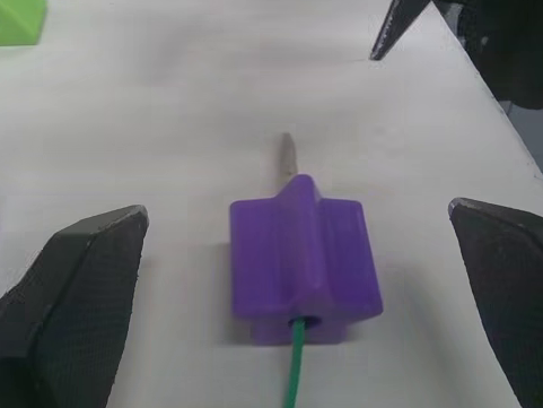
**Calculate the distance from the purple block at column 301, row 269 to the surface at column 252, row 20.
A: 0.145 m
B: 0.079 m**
A

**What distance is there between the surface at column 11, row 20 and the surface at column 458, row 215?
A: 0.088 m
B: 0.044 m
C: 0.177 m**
C

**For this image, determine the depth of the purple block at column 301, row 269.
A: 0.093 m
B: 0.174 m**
A

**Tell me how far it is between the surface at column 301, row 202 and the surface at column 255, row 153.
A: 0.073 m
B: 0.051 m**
B

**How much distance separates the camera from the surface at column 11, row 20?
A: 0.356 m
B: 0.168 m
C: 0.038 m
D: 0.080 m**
B

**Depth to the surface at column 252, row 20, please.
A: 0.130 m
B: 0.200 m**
B

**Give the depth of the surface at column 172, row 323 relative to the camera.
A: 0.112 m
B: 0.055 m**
A

